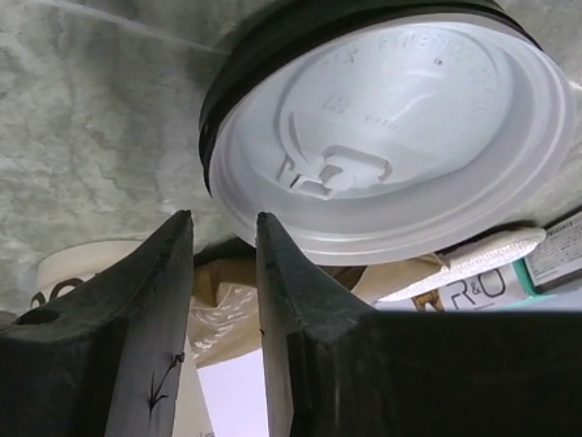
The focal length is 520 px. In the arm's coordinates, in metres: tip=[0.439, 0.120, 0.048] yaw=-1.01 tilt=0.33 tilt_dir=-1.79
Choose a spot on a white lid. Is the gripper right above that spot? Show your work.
White lid: at (389, 145)
Going straight down, the gripper lands at: (220, 210)
Gap right in the picture ≈ 0.052 m
Gap up in the picture ≈ 0.008 m
Picture right, in the arm's axes = (cos(yaw), sin(yaw)) = (cos(-1.01), sin(-1.01)) = (0.532, -0.847)
Picture up, in the arm's axes = (-sin(yaw), cos(yaw)) = (0.847, 0.532)
Move = gap right · picture right + gap up · picture up = 0.052 · (0.532, -0.847) + 0.008 · (0.847, 0.532) = (0.034, -0.040) m
Target = tip + move = (0.439, 0.120) + (0.034, -0.040) = (0.473, 0.080) m
Distance to move = √(0.034² + (-0.040)²) = 0.052 m
Lined up (within 0.02 m)? 0.052 ≥ 0.02, so no
